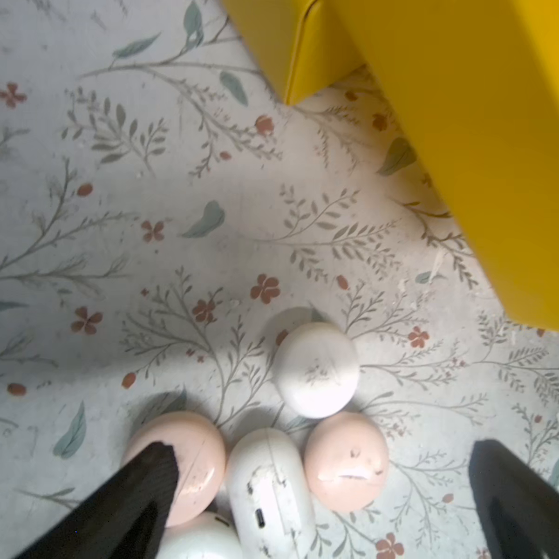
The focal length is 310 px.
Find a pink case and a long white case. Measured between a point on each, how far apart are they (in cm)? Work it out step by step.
Pink case: at (348, 460), depth ≈ 16.9 cm
Long white case: at (269, 488), depth ≈ 15.6 cm
Difference across the image ≈ 4.1 cm
Depth difference = 16.9 - 15.6 = 1.3 cm
Distance = √(difference across the image² + depth difference²) = √(4.1² + 1.3²) = 4.3 cm
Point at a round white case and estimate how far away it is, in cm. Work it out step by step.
Position in the image: (315, 370)
Edges: (280, 344), (352, 396)
Apparent size = √((352 - 280)² + (396 - 344)²) = 89 px
Actual size ≈ 4.8 cm
Distance = focal length · actual size / apparent size = 310 · 4.8 / 89 = 16.7 cm
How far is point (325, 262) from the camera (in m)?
0.19
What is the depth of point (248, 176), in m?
0.19
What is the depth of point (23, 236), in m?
0.16
